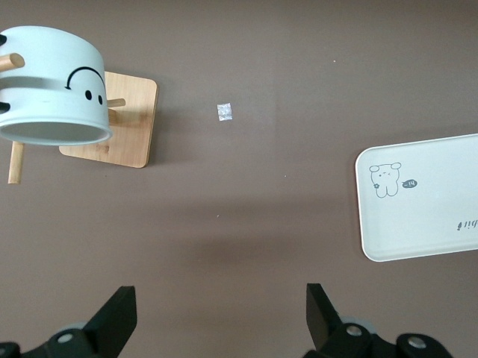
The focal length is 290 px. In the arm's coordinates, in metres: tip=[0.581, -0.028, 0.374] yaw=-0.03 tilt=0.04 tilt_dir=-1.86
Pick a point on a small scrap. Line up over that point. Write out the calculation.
Small scrap: at (224, 112)
Spot straight below the gripper: (238, 189)
Error right in the picture ~ -0.022 m
Error up in the picture ~ 0.141 m
Picture right, in the arm's axes = (cos(yaw), sin(yaw)) = (cos(-0.03), sin(-0.03)) = (1.000, -0.030)
Picture up, in the arm's axes = (-sin(yaw), cos(yaw)) = (0.030, 1.000)
Move = error right * picture right + error up * picture up = -0.022 * (1.000, -0.030) + 0.141 * (0.030, 1.000) = (-0.018, 0.142) m
Target = tip + move = (0.581, -0.028) + (-0.018, 0.142) = (0.563, 0.114) m
Distance to move = sqrt((-0.018)**2 + 0.142**2) = 0.143 m
Lined up already (within 0.02 m)? 0.143 >= 0.02, so no
